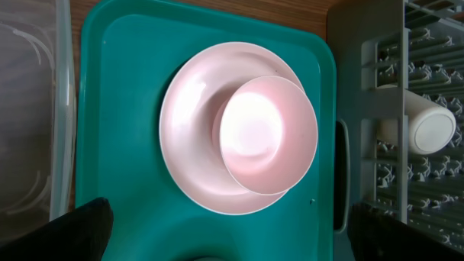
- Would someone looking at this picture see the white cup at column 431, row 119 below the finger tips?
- No
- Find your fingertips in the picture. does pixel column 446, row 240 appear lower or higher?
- Lower
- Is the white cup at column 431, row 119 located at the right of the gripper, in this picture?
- Yes
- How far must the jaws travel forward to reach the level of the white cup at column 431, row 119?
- 169 mm
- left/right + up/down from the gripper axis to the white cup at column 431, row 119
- Right: 216 mm; down: 39 mm
